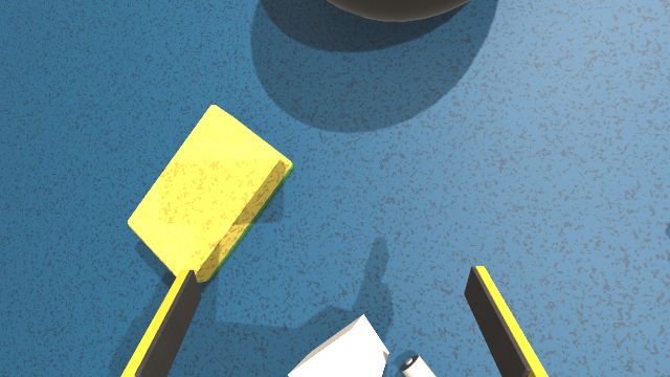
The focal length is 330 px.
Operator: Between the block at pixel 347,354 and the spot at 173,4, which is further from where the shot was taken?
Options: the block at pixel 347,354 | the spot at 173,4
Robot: the spot at 173,4
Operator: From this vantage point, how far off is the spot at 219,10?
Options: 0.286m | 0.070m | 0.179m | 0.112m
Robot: 0.286m
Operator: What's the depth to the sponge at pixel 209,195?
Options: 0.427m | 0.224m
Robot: 0.224m
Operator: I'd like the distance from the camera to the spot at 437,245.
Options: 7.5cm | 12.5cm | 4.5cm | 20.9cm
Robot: 20.9cm
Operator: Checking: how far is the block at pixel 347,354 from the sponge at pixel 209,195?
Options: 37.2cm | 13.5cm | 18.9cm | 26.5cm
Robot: 13.5cm
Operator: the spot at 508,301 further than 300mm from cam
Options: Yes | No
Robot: No
